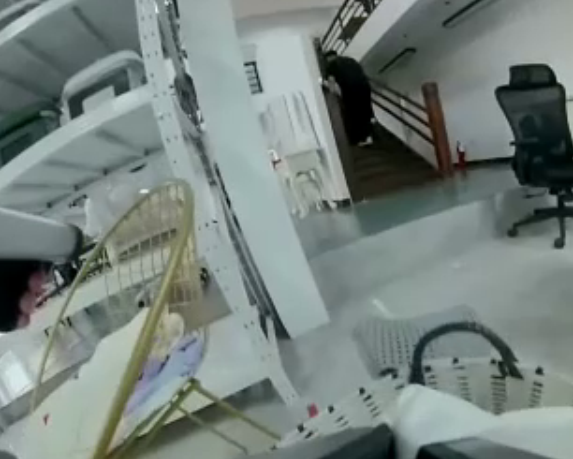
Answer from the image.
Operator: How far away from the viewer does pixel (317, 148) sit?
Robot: 355 cm
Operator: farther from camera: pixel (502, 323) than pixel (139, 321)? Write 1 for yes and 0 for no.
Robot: 1
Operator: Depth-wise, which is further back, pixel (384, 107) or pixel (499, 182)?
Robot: Pixel (384, 107)
